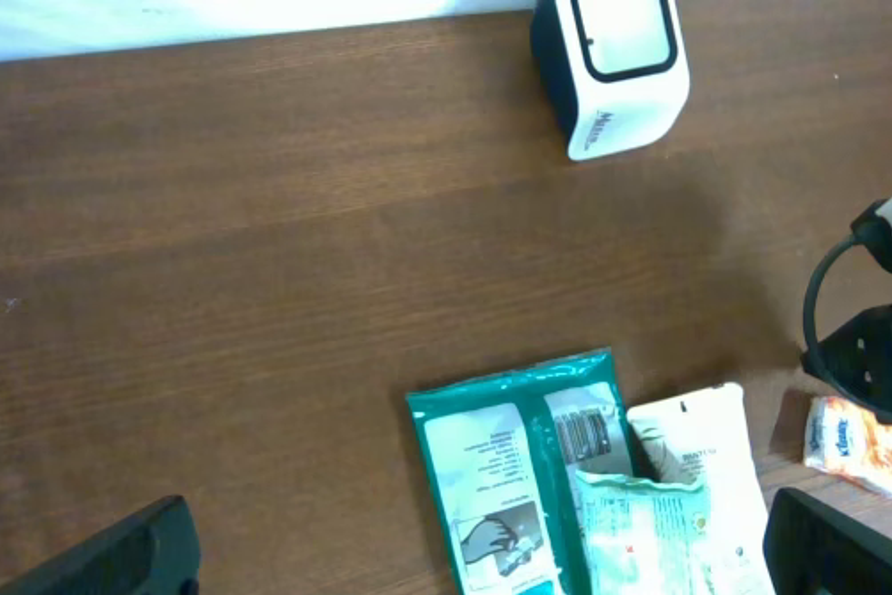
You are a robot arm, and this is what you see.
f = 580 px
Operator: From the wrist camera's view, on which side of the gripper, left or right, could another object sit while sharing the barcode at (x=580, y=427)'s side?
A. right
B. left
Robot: A
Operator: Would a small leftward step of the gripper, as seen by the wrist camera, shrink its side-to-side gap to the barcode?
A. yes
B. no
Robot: B
